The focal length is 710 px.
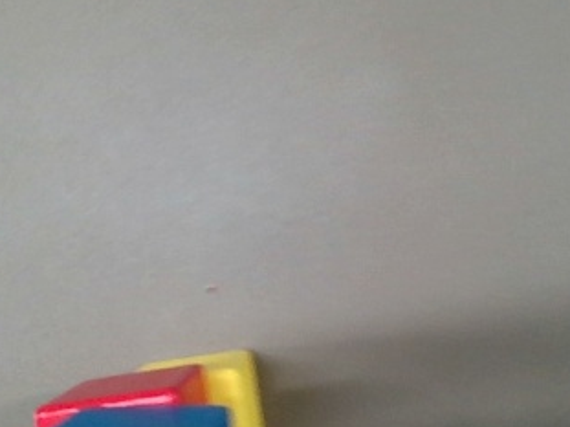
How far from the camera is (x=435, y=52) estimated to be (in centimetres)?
32.0

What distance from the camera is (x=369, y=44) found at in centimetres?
32.2

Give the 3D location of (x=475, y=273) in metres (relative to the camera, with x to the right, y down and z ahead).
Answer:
(0.083, 0.027, 0.316)

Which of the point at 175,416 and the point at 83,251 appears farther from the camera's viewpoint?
the point at 83,251

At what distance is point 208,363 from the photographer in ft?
0.98

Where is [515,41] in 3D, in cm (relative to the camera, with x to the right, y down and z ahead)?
(10.0, -7.5, 31.8)

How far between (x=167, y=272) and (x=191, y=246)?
16mm

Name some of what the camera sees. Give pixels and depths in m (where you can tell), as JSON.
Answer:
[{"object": "red block", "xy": [120, 396], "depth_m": 0.235}, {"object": "yellow block", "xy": [235, 407]}]

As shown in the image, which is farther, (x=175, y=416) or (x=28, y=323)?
(x=28, y=323)

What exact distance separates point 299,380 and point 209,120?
0.13 metres

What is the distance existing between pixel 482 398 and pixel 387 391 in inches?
1.63

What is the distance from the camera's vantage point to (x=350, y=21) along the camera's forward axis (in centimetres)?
32.3

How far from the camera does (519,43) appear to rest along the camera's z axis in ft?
1.04

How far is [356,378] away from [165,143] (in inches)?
5.43

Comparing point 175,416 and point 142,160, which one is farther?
point 142,160

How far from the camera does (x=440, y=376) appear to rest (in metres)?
0.32

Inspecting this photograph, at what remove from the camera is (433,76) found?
320 millimetres

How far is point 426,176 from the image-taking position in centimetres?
31.9
